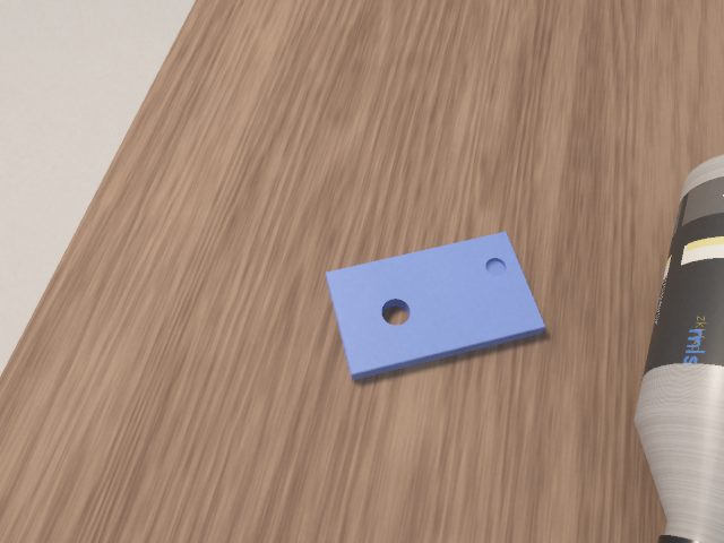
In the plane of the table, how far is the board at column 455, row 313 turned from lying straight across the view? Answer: 14 deg
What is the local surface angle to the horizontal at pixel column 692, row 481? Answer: 48 deg
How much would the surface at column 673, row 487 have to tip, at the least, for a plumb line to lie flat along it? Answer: 21 deg
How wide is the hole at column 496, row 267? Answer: 11 mm
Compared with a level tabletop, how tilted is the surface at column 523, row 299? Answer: 0 deg
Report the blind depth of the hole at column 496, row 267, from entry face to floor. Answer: 3 mm
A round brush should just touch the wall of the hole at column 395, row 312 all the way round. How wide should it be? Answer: 15 mm
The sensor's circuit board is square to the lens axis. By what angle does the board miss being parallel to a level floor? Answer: 27 deg
